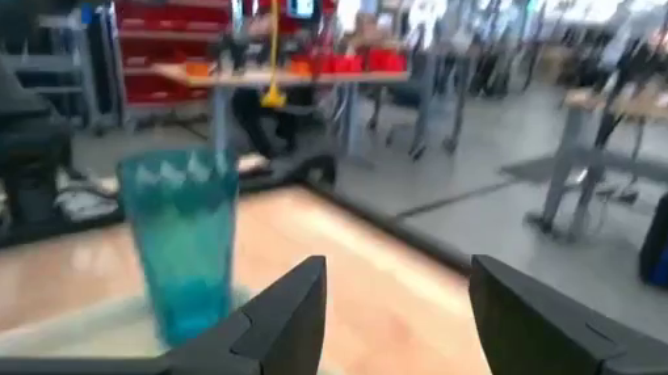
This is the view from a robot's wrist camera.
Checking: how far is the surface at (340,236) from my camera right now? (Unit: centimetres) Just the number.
53.8
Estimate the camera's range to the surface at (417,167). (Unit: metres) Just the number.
3.204
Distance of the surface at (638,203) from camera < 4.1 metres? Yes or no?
Yes
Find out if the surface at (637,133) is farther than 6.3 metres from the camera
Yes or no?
No
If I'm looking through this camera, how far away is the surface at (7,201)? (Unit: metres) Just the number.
0.517
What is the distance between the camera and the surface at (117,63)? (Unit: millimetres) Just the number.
3342
